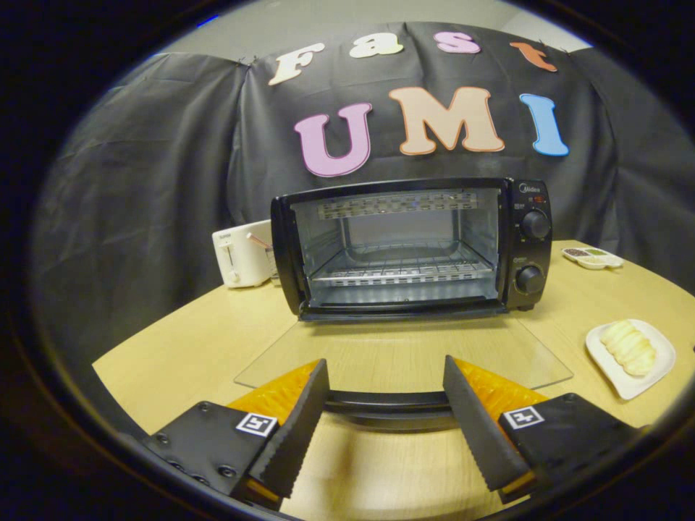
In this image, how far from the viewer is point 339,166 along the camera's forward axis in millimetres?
773

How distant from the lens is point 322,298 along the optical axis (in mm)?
337

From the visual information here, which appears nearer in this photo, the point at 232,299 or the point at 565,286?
the point at 565,286

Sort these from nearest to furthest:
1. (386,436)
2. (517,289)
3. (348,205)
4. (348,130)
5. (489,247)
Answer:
(386,436), (517,289), (489,247), (348,205), (348,130)

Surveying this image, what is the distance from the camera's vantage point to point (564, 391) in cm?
11.6

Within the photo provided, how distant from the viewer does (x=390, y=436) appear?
0.462ft

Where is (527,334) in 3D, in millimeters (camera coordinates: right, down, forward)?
(223, 108, 221)

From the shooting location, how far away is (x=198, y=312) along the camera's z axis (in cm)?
43.9

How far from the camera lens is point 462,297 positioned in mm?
288

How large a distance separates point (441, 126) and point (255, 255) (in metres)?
0.71

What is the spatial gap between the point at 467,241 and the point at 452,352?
24.4cm

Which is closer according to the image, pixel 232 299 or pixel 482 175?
pixel 232 299

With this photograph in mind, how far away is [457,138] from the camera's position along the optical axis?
613 mm

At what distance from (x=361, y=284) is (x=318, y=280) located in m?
0.06

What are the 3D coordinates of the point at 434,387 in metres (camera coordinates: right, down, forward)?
(0.078, 0.140, 0.184)

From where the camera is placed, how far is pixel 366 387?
0.20 metres

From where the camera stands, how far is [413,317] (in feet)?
0.94

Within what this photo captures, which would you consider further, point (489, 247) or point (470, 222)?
point (470, 222)

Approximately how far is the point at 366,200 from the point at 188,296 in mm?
879

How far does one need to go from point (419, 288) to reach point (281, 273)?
7.49 inches

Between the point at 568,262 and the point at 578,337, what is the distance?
375 mm

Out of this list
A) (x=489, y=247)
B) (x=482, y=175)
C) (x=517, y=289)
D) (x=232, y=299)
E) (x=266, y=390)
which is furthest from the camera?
(x=482, y=175)

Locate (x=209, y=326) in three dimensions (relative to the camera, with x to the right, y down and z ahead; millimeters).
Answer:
(-262, 134, 371)
